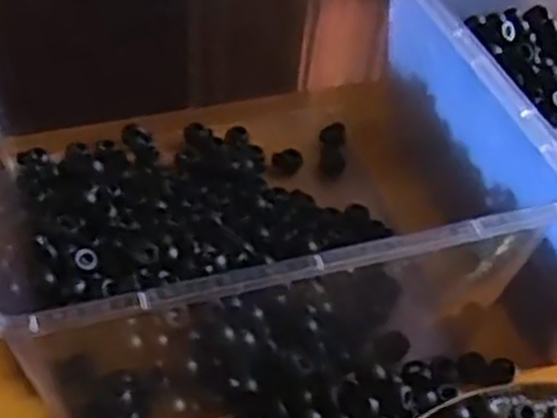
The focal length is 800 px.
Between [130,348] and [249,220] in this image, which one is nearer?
[130,348]

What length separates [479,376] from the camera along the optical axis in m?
0.482

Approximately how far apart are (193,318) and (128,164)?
0.165 meters

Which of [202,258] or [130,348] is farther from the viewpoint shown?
[202,258]

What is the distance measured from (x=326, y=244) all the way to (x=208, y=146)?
0.393ft

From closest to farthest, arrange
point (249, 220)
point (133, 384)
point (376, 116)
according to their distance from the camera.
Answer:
point (133, 384)
point (249, 220)
point (376, 116)

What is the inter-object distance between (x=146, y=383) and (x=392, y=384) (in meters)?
0.140

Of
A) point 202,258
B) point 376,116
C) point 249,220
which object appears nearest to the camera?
point 202,258

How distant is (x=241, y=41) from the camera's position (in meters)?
0.891

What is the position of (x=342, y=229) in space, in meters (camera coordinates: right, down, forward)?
(0.044, 0.015, 0.552)

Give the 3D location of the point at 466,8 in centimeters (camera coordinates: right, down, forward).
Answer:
(14.1, -14.9, 62.4)

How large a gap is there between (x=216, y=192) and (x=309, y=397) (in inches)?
7.03

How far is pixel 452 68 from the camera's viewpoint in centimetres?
51.0

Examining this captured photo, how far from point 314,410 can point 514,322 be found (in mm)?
149

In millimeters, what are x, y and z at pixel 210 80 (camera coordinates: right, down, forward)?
(-77, -143, 921)

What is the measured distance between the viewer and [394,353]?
47.9 cm

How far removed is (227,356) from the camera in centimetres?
45.2

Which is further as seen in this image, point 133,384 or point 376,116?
point 376,116

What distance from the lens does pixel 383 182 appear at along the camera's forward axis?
0.590 m

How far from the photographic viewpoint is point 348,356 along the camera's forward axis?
47.7 centimetres

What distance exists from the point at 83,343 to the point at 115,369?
23 millimetres

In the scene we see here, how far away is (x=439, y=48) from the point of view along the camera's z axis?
52.4 cm

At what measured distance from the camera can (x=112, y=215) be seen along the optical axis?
1.747 ft
